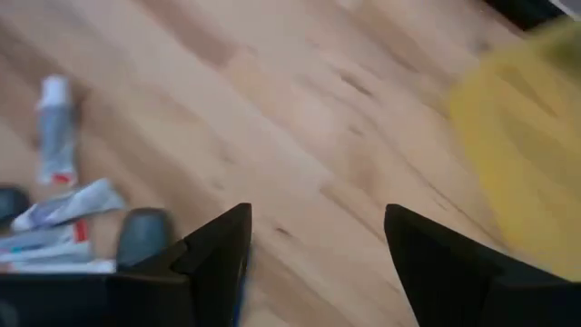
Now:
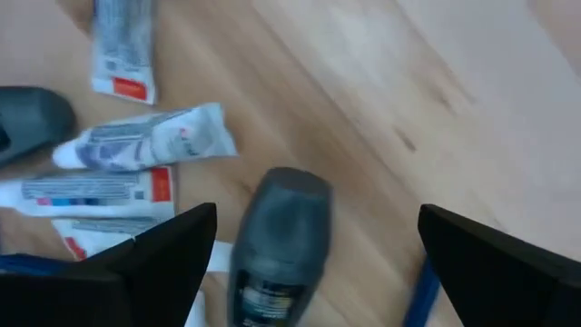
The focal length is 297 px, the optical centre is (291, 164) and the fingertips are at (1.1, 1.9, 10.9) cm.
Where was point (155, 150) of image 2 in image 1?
[73, 208]
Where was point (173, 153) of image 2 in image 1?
[84, 209]
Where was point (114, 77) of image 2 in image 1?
[52, 174]
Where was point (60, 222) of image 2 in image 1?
[15, 263]
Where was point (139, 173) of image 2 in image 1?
[66, 226]
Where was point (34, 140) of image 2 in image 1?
[1, 215]
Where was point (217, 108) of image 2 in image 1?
[106, 180]
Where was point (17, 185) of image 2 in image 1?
out of view
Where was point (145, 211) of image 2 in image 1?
[70, 249]
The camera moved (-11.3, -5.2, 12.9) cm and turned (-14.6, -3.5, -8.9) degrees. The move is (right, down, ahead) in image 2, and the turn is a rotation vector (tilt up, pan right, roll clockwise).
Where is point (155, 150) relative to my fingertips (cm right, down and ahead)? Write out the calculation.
Same point in image 1: (73, 208)
Lens distortion: too large to triangulate
Estimated depth ≈ 14.9 cm
Right of the camera = (x − centre x) × depth ÷ focal length = (155 − 291) × 14.9 ÷ 297 = -6.8 cm
Down from the camera = (y − centre y) × depth ÷ focal length = (150 − 164) × 14.9 ÷ 297 = -0.7 cm
From the fingertips = (right, down, depth) − fingertips = (-6.8, -0.7, 14.9) − (1.1, 1.9, 10.9) = (-7.9, -2.6, 4.0) cm
Between the fingers? no
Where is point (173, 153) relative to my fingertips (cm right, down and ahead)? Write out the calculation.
Same point in image 1: (84, 209)
Lens distortion: too large to triangulate
Estimated depth ≈ 15.0 cm
Right of the camera = (x − centre x) × depth ÷ focal length = (173 − 291) × 15.0 ÷ 297 = -6.0 cm
Down from the camera = (y − centre y) × depth ÷ focal length = (153 − 164) × 15.0 ÷ 297 = -0.6 cm
From the fingertips = (right, down, depth) − fingertips = (-6.0, -0.6, 15.0) − (1.1, 1.9, 10.9) = (-7.1, -2.5, 4.1) cm
Between the fingers? no
